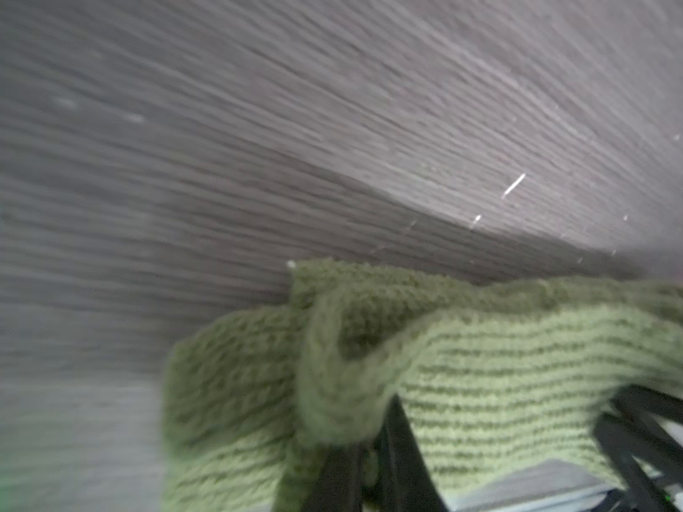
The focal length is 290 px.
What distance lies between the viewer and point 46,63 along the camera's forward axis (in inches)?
2.23

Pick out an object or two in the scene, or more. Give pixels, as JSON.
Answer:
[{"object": "fabric", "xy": [504, 368]}]

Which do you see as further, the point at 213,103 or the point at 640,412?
the point at 640,412

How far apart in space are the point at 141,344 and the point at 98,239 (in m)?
0.031

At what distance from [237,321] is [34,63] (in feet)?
0.208

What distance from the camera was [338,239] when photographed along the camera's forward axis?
0.086 m

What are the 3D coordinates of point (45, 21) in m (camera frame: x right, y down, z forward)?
(-0.052, -0.039, 0.054)

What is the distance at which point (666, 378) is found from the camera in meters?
0.118

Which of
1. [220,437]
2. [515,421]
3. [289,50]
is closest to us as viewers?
[289,50]

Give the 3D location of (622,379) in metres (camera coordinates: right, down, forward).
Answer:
(0.125, 0.052, 0.118)

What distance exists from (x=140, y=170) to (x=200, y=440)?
6.8 cm

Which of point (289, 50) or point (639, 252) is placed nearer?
point (289, 50)

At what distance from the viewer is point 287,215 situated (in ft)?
0.260

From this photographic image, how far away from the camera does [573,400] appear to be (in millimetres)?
115

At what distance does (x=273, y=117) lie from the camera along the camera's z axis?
0.068 metres

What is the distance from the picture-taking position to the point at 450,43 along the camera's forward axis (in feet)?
0.227

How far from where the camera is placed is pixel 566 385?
0.362ft

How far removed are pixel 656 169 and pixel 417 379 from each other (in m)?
0.126
